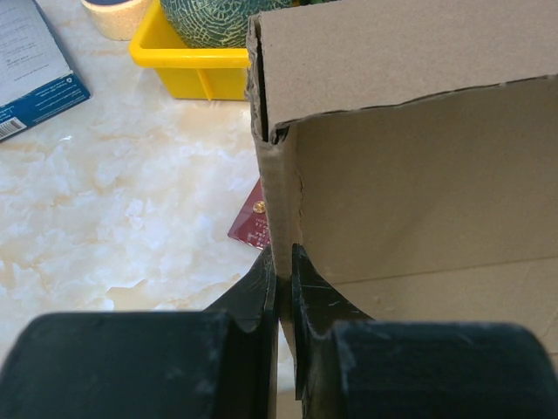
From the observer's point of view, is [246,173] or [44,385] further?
[246,173]

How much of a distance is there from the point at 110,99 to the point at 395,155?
0.315m

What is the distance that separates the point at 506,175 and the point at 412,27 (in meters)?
0.107

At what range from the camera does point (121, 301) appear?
0.249m

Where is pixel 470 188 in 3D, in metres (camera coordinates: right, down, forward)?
(0.099, -0.012, 0.178)

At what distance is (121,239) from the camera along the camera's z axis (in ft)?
0.898

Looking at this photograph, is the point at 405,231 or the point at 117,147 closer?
the point at 405,231

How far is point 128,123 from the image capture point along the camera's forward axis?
0.334 metres

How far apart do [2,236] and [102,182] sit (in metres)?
0.092

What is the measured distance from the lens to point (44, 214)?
293mm

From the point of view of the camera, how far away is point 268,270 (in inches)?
4.37

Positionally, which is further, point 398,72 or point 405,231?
point 405,231

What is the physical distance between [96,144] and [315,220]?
0.823ft

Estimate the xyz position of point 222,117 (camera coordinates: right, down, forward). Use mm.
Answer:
(-58, -88, 325)

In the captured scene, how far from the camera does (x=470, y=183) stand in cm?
17.7

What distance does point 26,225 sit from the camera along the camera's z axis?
289mm

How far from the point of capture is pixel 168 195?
28.9 cm

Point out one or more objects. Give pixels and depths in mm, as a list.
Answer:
- small dark red card (248,222): 265 mm
